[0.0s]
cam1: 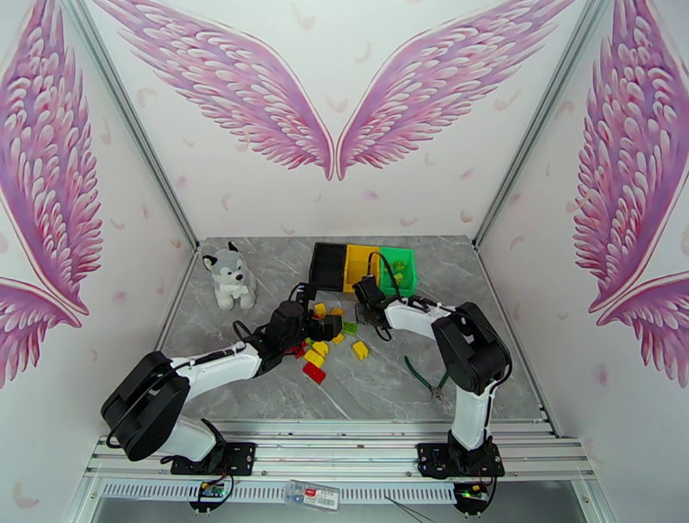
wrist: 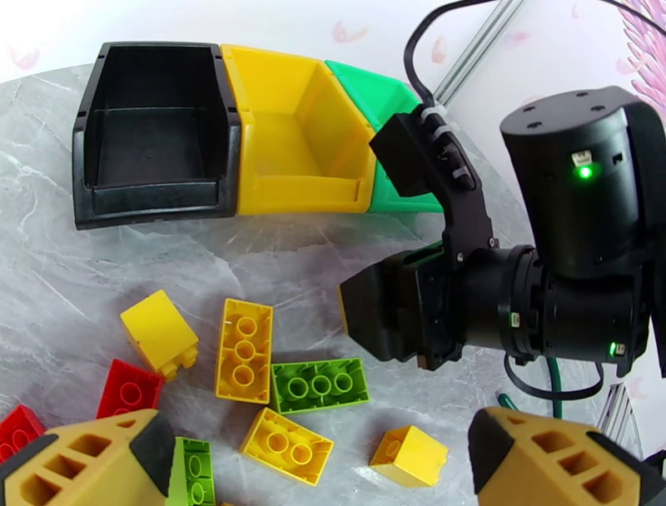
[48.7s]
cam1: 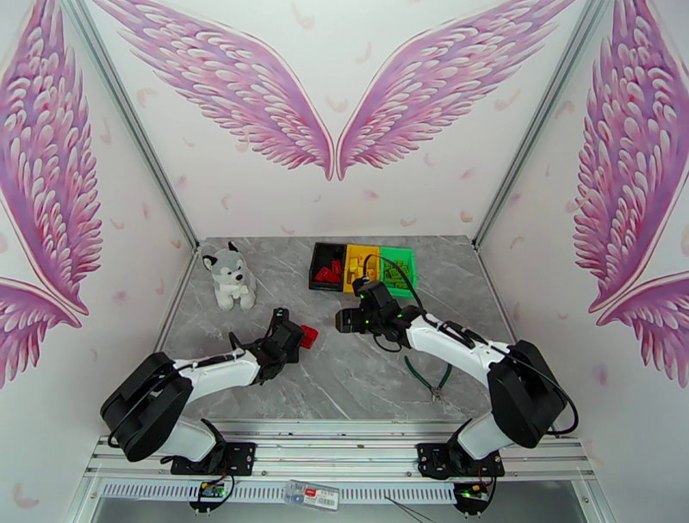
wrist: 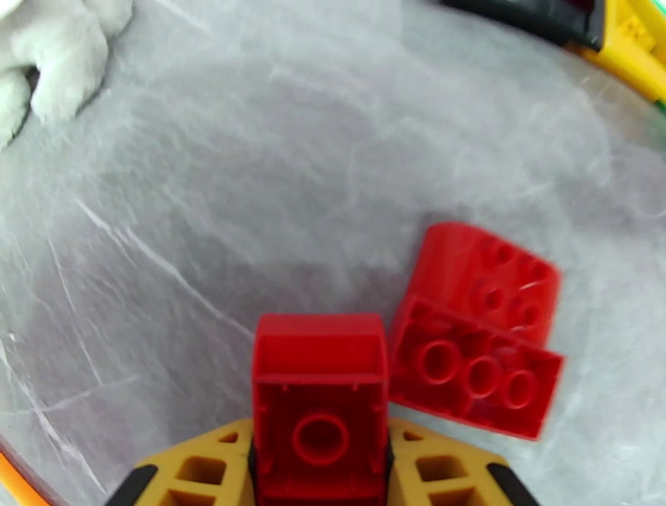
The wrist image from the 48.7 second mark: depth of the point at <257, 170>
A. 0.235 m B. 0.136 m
B
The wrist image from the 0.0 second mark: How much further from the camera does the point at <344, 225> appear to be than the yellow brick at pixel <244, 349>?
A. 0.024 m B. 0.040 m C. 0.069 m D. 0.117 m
D
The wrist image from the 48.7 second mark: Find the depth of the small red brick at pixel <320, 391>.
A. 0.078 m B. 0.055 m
A
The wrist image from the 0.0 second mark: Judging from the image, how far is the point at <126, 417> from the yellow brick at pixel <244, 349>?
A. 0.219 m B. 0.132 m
B
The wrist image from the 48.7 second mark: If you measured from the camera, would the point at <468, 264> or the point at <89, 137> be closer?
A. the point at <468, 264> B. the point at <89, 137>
A
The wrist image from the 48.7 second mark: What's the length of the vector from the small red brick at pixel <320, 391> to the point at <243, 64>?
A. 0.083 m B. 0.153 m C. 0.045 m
B
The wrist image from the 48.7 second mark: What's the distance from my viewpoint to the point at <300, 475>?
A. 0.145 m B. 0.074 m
B
